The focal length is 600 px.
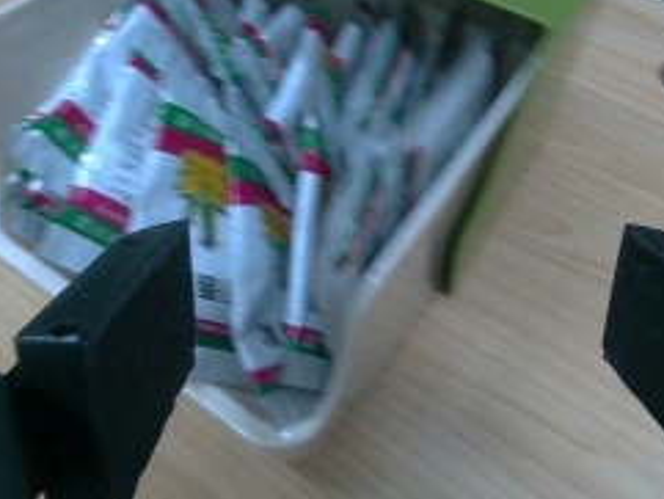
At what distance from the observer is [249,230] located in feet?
0.518

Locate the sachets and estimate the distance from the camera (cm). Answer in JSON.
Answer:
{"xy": [227, 164], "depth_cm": 16.0}

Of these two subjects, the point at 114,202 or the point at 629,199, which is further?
the point at 629,199

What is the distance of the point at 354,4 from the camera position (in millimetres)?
223

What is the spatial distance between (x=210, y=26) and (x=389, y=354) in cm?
13.2

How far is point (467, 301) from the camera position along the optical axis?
0.254 m

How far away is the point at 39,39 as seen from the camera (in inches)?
7.12

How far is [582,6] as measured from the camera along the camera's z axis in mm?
165

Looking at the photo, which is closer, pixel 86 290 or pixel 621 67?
pixel 86 290

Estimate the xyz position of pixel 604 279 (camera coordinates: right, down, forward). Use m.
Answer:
(0.122, 0.013, 0.265)

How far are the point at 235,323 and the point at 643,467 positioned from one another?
16.1cm

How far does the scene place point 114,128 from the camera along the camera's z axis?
0.585 ft

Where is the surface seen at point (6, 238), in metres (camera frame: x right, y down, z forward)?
(-0.102, -0.004, 0.188)

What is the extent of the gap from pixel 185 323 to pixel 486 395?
16.2 cm

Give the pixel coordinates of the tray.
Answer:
(384, 304)

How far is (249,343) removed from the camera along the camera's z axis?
15.4 cm

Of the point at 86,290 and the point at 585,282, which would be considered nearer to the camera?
the point at 86,290

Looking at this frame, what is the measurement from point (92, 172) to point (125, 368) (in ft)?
0.373

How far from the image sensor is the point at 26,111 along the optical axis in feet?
0.618
